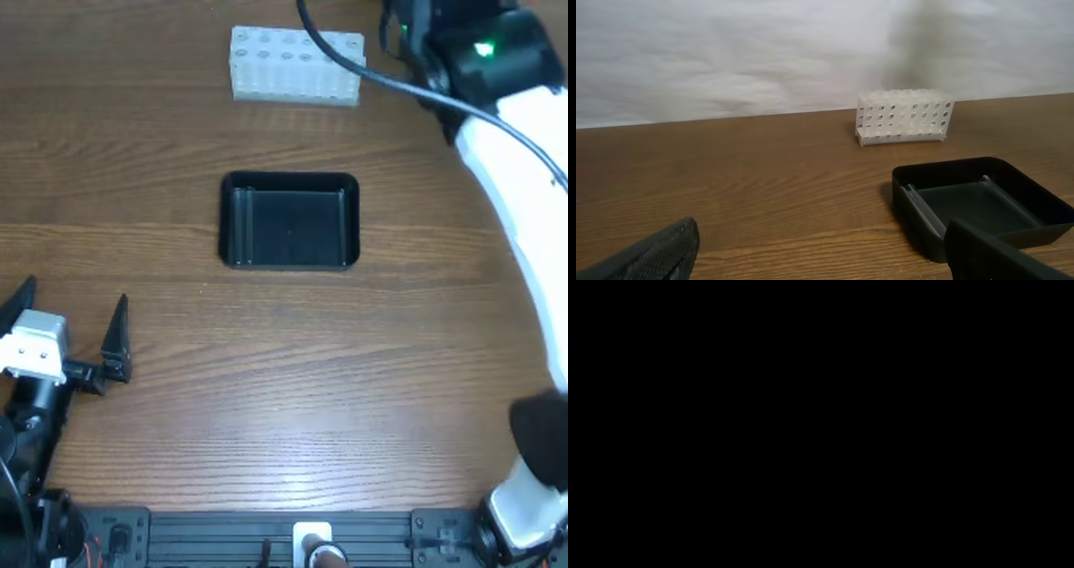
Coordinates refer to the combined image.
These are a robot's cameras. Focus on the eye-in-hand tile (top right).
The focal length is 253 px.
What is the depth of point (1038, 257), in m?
0.283
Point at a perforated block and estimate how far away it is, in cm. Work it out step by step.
Location: (904, 117)
Endpoints: (856, 118), (952, 112)
Size in the image = sqrt((952 - 856)^2 + (118 - 112)^2) = 96 px
Actual size ≈ 19.0 cm
Distance = focal length * actual size / size in the image = 253 * 19.0 / 96 = 50.1 cm
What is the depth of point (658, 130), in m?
0.559
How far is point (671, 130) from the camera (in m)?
0.559
